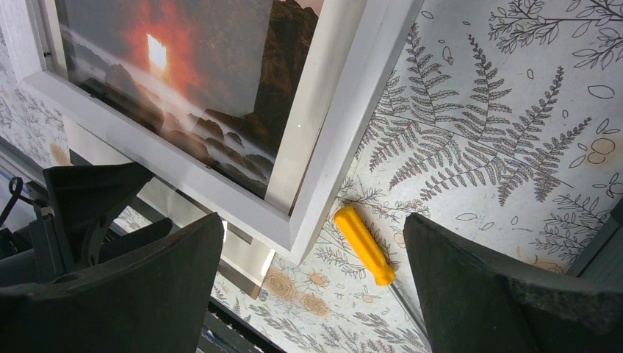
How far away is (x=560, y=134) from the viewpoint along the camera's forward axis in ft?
0.518

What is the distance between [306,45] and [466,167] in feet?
0.398

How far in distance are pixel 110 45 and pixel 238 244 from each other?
21.8 cm

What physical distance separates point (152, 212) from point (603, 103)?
0.412 metres

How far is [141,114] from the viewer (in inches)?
11.92

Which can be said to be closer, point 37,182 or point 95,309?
point 95,309

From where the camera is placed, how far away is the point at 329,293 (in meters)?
0.297

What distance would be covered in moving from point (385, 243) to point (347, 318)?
105mm

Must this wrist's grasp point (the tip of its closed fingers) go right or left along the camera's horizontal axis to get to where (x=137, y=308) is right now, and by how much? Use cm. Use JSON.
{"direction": "left", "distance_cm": 4.3}

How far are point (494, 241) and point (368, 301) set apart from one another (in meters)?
0.122

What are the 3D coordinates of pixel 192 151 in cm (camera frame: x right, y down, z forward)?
(-11.2, -2.6, 29.2)

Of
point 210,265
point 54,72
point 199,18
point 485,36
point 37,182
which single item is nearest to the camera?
point 210,265

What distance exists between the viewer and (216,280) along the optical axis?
0.385m

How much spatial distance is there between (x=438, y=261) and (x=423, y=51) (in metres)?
0.116

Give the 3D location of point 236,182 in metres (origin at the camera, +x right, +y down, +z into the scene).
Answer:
(-0.069, 0.002, 0.283)

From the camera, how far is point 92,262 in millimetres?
219

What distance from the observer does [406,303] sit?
25.6 cm

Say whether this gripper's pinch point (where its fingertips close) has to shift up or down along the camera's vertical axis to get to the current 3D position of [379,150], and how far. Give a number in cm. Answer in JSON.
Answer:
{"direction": "up", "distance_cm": 3.8}

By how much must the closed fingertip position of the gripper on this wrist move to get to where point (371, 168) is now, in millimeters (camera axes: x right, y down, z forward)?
(39, -27, 68)

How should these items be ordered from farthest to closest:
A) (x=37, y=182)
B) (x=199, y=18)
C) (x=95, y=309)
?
(x=37, y=182)
(x=199, y=18)
(x=95, y=309)

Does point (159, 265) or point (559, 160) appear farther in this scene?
point (559, 160)

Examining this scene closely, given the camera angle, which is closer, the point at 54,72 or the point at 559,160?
the point at 559,160

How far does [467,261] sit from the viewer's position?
3.43 inches

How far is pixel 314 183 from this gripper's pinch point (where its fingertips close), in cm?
7.2

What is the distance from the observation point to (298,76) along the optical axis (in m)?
0.208

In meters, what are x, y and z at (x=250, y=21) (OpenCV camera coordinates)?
(-0.042, -0.103, 0.206)

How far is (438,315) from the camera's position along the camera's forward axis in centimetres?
10.7
